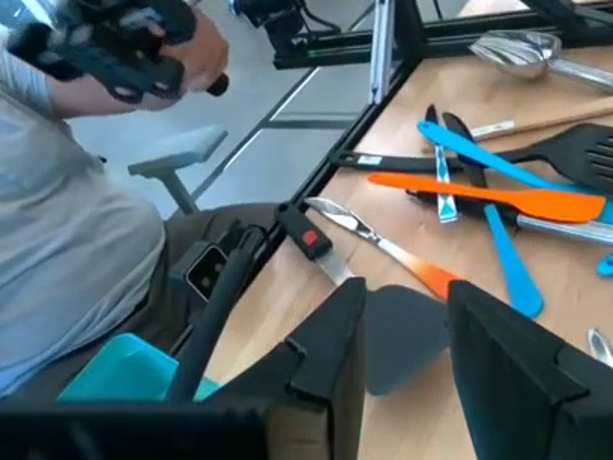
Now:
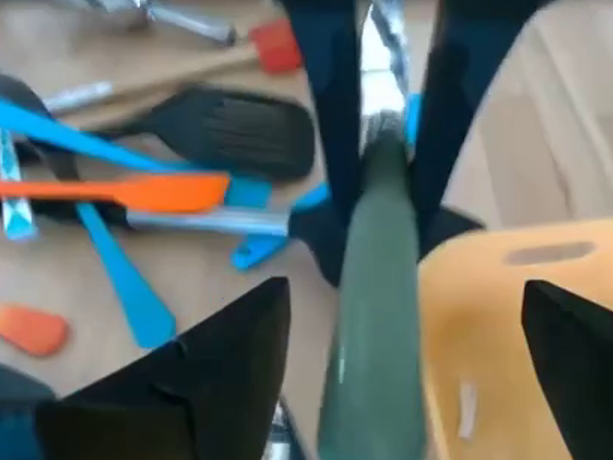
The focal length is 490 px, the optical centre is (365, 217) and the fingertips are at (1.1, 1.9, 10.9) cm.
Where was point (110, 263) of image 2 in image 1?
[500, 248]
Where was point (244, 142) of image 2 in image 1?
out of view
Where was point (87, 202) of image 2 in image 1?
[491, 204]
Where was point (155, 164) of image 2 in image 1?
[544, 182]
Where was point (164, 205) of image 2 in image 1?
[547, 213]
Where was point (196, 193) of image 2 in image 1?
[575, 207]
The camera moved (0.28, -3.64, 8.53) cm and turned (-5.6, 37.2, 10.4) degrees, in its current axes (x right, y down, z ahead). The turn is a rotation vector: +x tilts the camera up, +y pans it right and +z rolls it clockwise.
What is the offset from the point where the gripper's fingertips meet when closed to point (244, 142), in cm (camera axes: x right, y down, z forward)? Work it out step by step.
Same point in image 1: out of view, so can't triangulate
Depth by eye ≈ 33.2 cm
Right of the camera = (x - centre x) * depth / focal length = (244 - 365) * 33.2 / 490 = -8.2 cm
Down from the camera = (y - centre y) * depth / focal length = (142 - 217) * 33.2 / 490 = -5.1 cm
Offset = (right, down, depth) - fingertips = (-8.2, -5.1, 33.2) - (1.1, 1.9, 10.9) = (-9.3, -7.0, 22.3) cm
Is that point where the fingertips would close? no
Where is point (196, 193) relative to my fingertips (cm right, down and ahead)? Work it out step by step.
Same point in image 1: (575, 207)
Lens distortion: small
Without the rotation = (575, 207) rotated by (5.6, -37.2, -10.4) degrees = (235, 152)
Disparity in y = 152 - 193 = -41 px
Pixels from centre = 152 - 217 = -65 px
Depth = (focal length * move down - pixels from centre * move ahead) / disparity = (490 * (-3.64) - (-65) * 8.53) / (-41) = (-1783.6 - (-554.45)) / (-41) = -1229.15 / (-41) = 30.0 cm
Right of the camera = (x - centre x) * depth / focal length = (196 - 365) * 30.0 / 490 = -10.3 cm
Down from the camera = (y - centre y) * depth / focal length = (193 - 217) * 30.0 / 490 = -1.5 cm
Offset = (right, down, depth) - fingertips = (-10.3, -1.5, 30.0) - (1.1, 1.9, 10.9) = (-11.4, -3.4, 19.1) cm
Is that point where the fingertips would close? no
